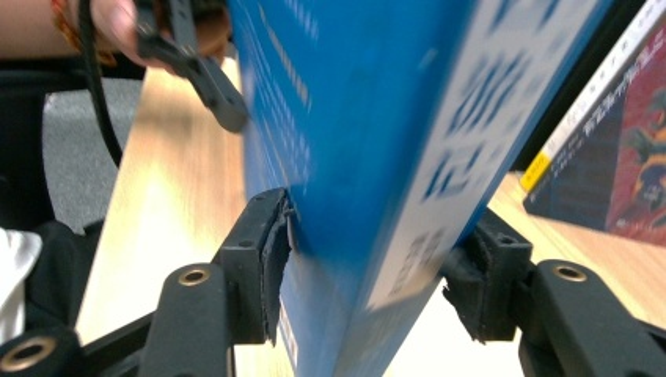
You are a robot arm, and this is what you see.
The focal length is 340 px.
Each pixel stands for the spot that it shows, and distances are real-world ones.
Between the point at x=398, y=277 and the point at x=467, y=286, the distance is 16mm.
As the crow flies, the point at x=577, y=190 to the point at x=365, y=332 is 263mm.
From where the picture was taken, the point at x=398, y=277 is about 74mm away.
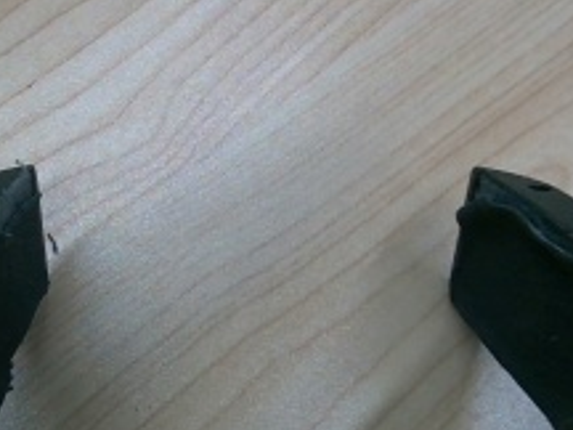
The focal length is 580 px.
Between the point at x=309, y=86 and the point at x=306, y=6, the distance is 22mm.
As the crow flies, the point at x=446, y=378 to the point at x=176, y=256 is 50mm.
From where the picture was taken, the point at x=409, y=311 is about 104mm away.
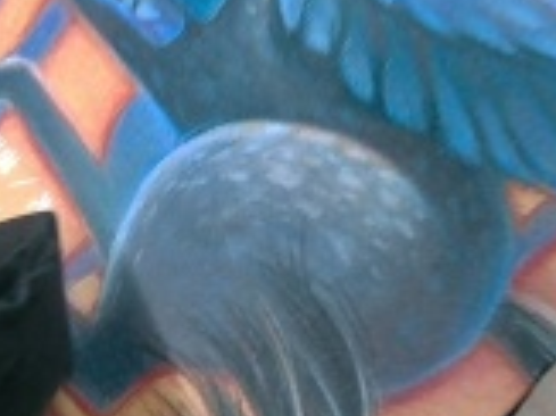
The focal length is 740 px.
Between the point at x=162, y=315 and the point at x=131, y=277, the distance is 7mm.
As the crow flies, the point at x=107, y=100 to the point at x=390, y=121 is 43mm.
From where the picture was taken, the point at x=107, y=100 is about 115mm away.
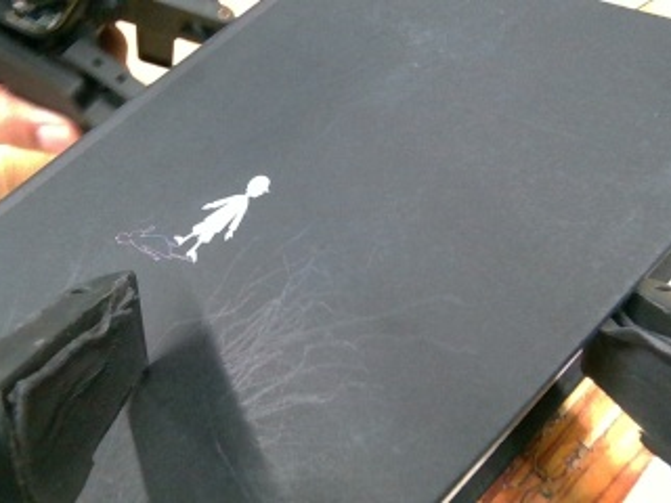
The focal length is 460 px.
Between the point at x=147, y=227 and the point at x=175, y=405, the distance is 43mm.
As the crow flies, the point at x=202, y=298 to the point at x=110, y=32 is 158mm.
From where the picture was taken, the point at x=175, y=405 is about 84mm away.
